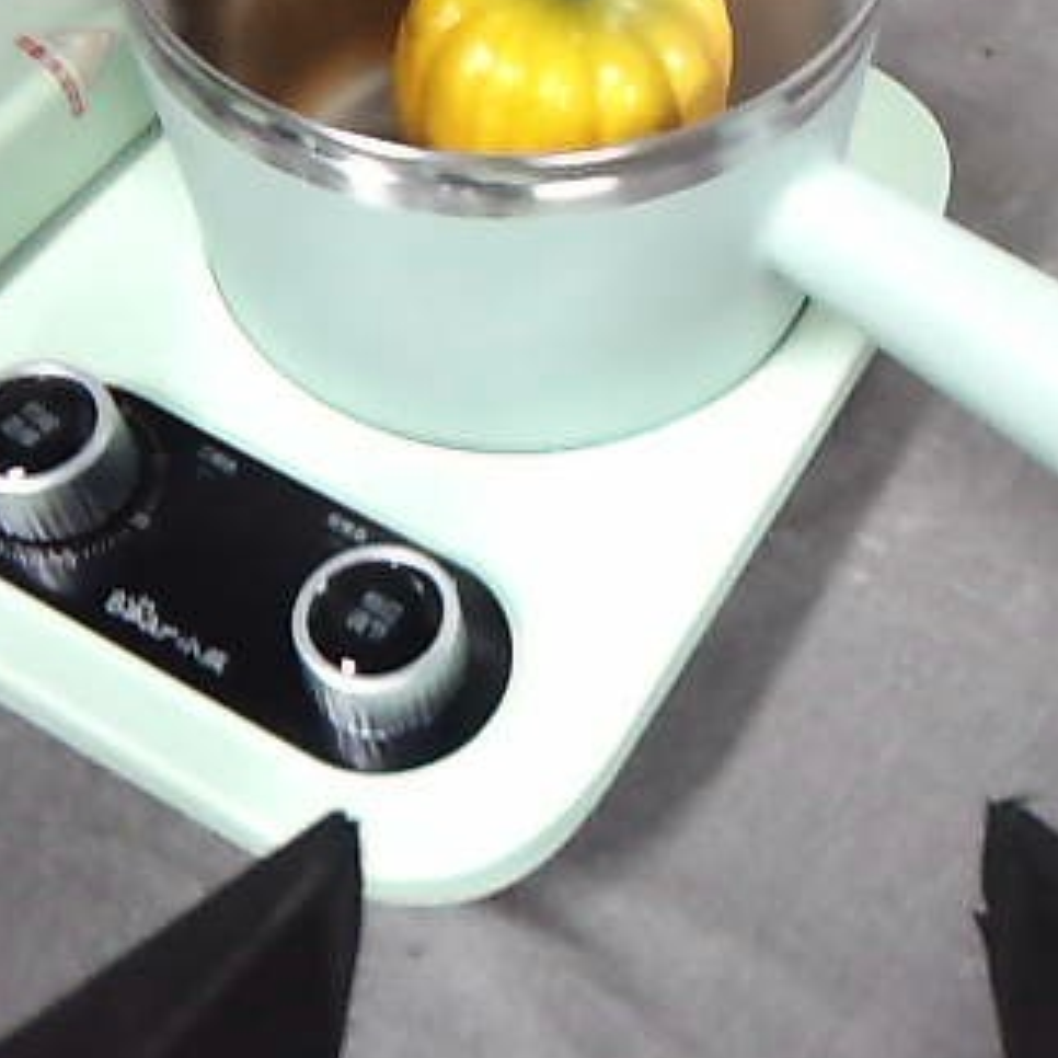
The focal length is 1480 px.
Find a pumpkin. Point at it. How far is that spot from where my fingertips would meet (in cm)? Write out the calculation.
Where the fingertips would meet: at (681, 856), depth ≈ 12.3 cm
Pumpkin: at (563, 31), depth ≈ 33.4 cm
Forward = object depth - fingertip depth = 33.4 - 12.3 = 21.1 cm
Right of the fingertips ≈ -2.5 cm
Down from the fingertips ≈ -13.5 cm
Total distance = √(forward² + right² + down²) = √(21.1² + (-2.5)² + (-13.5)²) = 25.2 cm
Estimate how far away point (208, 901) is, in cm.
10.4
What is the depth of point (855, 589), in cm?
38.5
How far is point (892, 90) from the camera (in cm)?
40.7
